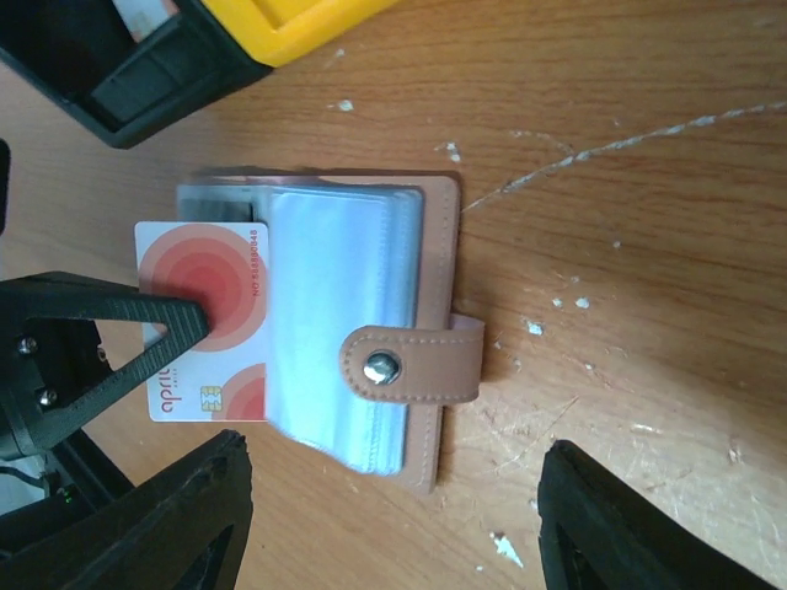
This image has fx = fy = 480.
- Within 0.05 m, is the end effector aimed at the card at (x=212, y=264)?
- no
- Forward gap along the tool axis between gripper tips and the card at (x=212, y=264)? Answer in m. No need to be exact.
- roughly 0.11 m
